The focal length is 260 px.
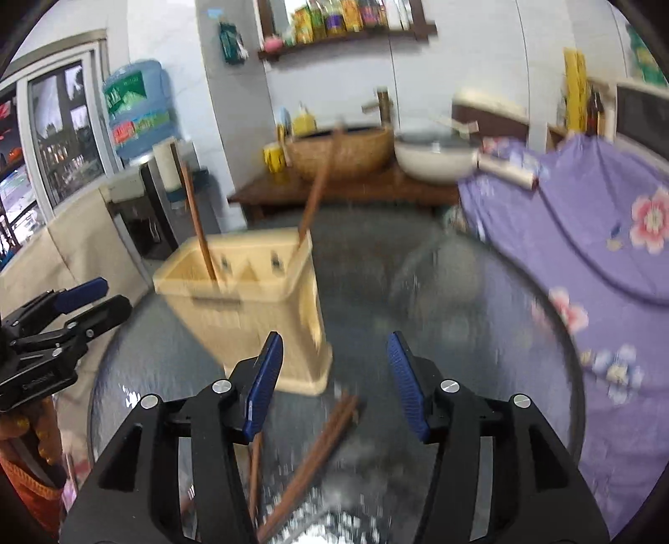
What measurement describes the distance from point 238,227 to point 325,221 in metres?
0.60

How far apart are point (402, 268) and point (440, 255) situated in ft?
0.26

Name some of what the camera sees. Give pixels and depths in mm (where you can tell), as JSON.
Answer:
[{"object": "purple flowered cloth", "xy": [586, 234]}, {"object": "cream utensil basket", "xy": [251, 306], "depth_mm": 179}]

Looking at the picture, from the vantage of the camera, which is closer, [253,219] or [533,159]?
[533,159]

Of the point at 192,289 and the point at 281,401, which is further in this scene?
the point at 281,401

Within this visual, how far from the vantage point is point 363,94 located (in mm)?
908

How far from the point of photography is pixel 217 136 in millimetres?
794

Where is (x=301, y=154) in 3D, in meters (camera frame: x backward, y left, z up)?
(-0.747, 0.103, 0.362)

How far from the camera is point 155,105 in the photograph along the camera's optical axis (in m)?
0.63

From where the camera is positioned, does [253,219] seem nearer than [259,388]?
No

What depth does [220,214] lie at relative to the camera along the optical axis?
1027mm

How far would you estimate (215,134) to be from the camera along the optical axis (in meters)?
0.79

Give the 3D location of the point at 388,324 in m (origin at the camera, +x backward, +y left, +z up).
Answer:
(-0.329, -0.071, -0.071)

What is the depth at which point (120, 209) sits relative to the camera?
783 millimetres

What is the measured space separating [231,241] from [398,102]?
3.301ft

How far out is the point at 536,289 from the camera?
318mm

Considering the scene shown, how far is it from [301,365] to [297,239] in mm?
119

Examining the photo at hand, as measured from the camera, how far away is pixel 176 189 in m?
0.73
